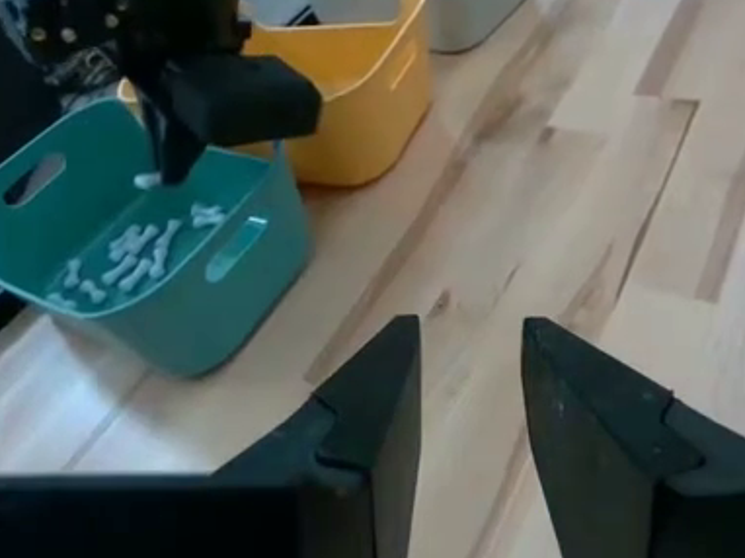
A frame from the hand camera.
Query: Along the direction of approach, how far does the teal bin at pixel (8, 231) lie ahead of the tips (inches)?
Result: 11.1 inches.
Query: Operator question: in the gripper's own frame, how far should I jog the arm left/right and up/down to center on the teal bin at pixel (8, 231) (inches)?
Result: Left 10.7 inches / down 3.2 inches.
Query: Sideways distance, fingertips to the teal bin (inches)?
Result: Left 10.7 inches.
